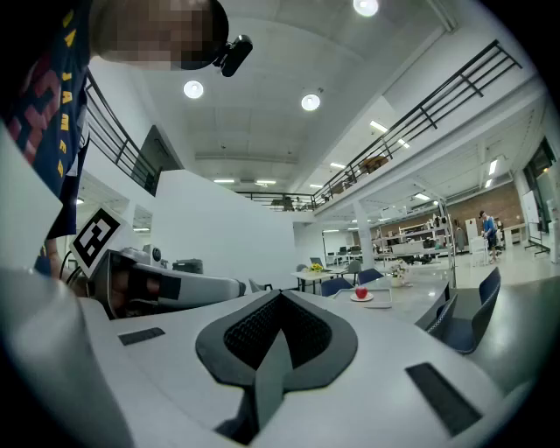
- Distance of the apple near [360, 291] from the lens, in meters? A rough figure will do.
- 0.73m
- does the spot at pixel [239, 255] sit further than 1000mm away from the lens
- yes
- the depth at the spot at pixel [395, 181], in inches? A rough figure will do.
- 93in
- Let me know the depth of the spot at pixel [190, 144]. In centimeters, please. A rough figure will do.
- 472cm
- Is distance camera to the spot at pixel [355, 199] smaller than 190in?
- yes
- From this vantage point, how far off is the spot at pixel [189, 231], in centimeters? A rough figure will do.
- 273cm
